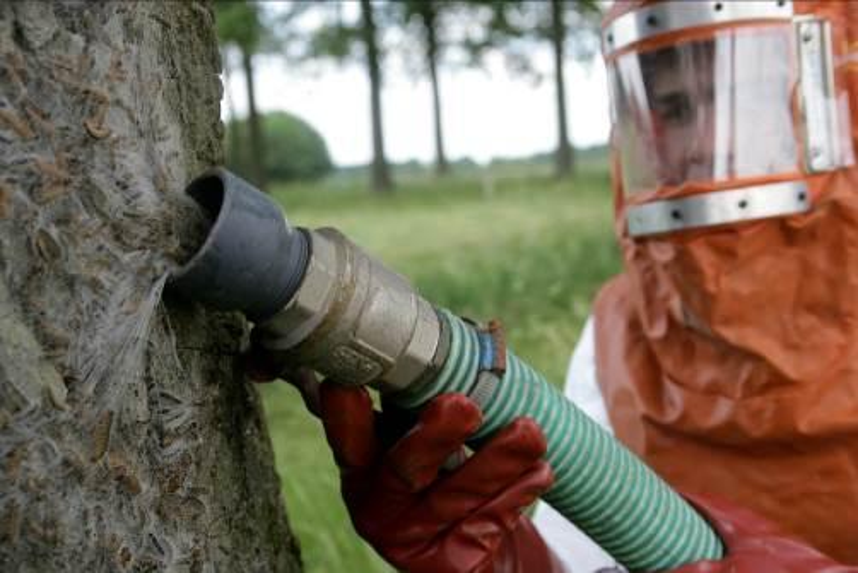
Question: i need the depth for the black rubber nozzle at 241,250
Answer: The depth is 83.6cm.

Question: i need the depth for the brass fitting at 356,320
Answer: The depth is 87.9cm.

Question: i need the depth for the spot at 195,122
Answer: The depth is 92.4cm.

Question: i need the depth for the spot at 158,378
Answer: The depth is 87.0cm.

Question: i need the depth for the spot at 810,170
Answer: The depth is 116.4cm.

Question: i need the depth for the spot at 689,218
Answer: The depth is 117.9cm.

